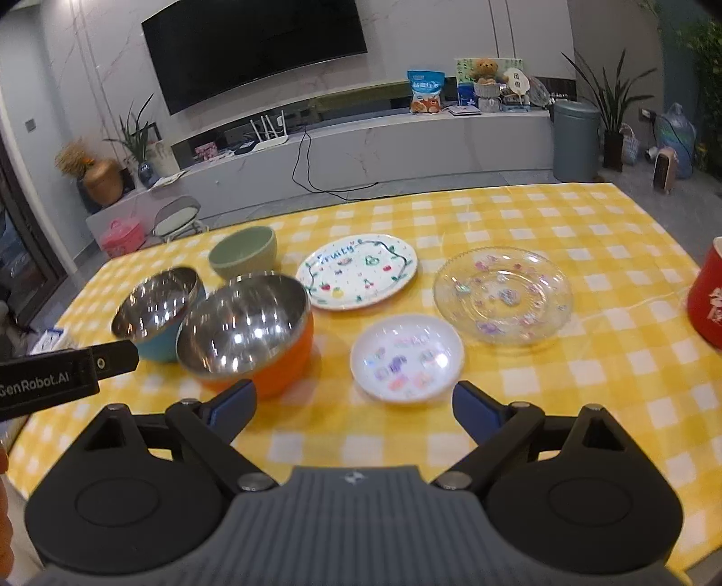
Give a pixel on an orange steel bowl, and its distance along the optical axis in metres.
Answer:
(246, 327), 0.307 metres

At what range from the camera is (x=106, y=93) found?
1458mm

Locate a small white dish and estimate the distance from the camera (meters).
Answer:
(406,359), 0.291 meters

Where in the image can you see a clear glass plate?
[503, 298]

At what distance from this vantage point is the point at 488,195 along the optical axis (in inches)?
19.64

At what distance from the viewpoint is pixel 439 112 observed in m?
1.492

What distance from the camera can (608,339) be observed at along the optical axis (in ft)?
0.837

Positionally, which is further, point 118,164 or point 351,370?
point 118,164

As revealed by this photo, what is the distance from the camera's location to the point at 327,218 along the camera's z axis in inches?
21.19

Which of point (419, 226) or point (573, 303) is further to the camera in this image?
point (419, 226)

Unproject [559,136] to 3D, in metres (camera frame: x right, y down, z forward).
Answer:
(0.961, -0.795, 1.241)

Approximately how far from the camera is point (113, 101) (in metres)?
1.497

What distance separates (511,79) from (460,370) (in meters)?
1.763

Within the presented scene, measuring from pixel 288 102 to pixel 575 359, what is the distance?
186.6 cm

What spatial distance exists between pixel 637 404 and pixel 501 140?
158.2cm

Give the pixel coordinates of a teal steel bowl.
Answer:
(156, 311)

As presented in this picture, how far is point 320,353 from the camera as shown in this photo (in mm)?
321

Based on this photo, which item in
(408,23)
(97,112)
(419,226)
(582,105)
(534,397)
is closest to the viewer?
(534,397)

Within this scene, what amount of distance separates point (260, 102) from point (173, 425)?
197.4 cm

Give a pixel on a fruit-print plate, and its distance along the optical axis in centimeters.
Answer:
(359, 277), 38.9 centimeters

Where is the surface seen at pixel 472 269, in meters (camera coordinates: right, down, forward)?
(0.128, -0.039, 0.357)

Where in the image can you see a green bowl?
(244, 255)

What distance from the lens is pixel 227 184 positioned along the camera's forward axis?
1695mm
